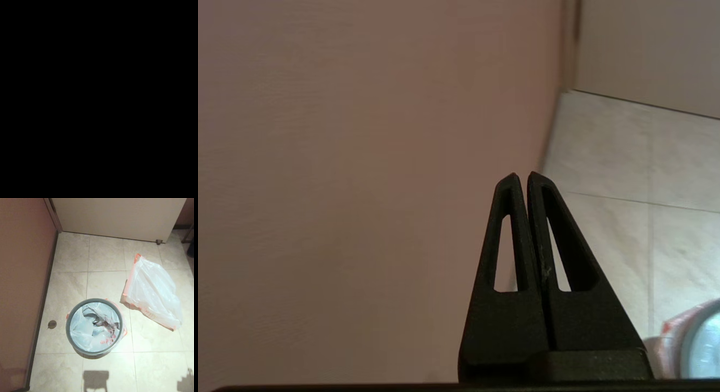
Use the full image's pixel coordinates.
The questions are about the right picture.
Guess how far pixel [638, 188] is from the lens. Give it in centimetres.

97.1

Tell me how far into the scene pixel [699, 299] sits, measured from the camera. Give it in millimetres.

734

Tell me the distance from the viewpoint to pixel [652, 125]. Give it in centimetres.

113.3

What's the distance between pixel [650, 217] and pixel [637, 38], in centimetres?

56.0

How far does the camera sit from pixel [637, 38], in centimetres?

103.8

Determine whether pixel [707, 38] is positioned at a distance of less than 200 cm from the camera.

Yes

